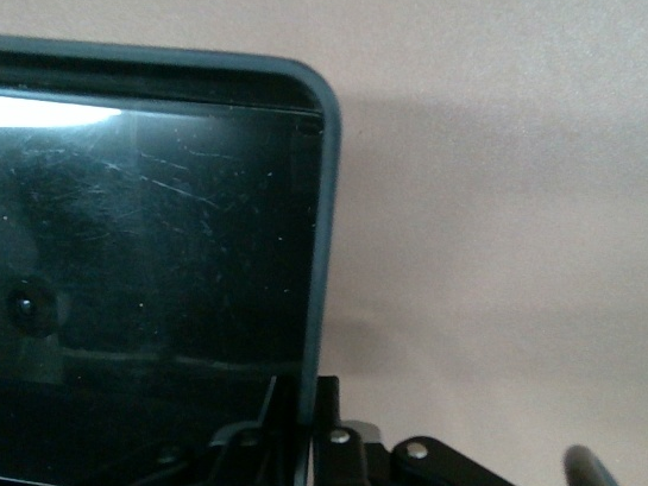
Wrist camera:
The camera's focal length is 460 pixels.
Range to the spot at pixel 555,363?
Close to 21.3 cm.
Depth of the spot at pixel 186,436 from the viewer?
21.0 cm or so.
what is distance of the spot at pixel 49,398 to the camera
It's about 21.3 cm away.
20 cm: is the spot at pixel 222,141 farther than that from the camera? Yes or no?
No.
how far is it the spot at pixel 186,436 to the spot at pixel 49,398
Looks like 6.5 cm.
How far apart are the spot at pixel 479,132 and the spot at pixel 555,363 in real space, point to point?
Best guess: 11.4 cm.
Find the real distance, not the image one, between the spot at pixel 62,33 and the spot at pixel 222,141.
Roughly 9.6 cm.
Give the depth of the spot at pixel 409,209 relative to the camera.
20.2 cm, roughly.
